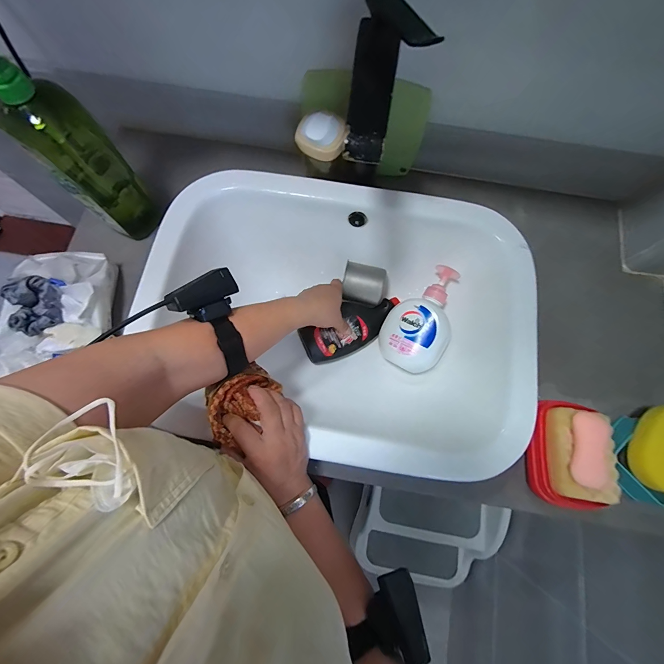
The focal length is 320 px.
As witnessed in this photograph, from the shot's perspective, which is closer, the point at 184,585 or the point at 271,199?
the point at 184,585

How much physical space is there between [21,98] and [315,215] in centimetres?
35.8

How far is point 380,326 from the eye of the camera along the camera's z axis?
20.91 inches

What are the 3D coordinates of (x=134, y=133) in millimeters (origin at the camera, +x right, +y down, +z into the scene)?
(-371, -373, 594)

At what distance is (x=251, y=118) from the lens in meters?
0.55

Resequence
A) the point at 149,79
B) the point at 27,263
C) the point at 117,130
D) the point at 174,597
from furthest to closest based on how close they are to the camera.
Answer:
1. the point at 117,130
2. the point at 149,79
3. the point at 27,263
4. the point at 174,597

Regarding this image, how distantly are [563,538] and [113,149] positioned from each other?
1063 millimetres

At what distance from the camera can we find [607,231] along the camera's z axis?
1.803 ft

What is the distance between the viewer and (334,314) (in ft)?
1.56

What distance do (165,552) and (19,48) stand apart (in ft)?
2.40

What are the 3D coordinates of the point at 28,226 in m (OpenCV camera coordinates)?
(-1.379, -0.480, 1.436)

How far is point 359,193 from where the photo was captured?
0.50m

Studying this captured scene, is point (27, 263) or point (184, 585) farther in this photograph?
point (27, 263)

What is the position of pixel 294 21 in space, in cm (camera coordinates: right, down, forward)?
(-5.0, -41.8, 42.6)

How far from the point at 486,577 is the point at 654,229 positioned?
0.96 metres

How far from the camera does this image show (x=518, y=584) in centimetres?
78.0

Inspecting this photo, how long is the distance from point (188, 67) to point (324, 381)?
540 millimetres

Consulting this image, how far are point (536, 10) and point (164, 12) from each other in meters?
0.62

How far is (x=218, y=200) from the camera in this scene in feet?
1.59

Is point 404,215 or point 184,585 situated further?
point 404,215

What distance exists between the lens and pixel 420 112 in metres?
0.46

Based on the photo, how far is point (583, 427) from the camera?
40.1 cm

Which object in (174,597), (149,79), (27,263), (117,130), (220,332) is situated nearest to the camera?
(174,597)
